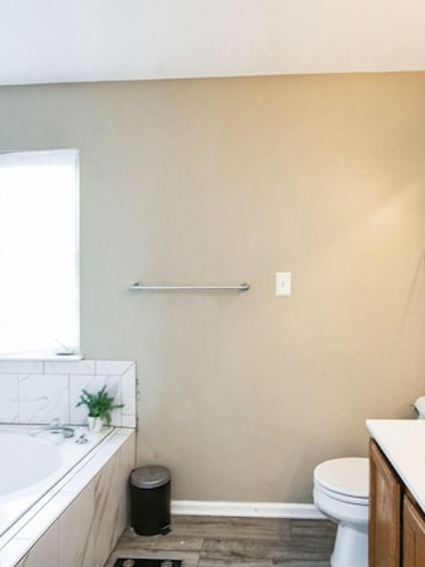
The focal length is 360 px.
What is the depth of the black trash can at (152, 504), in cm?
189.1
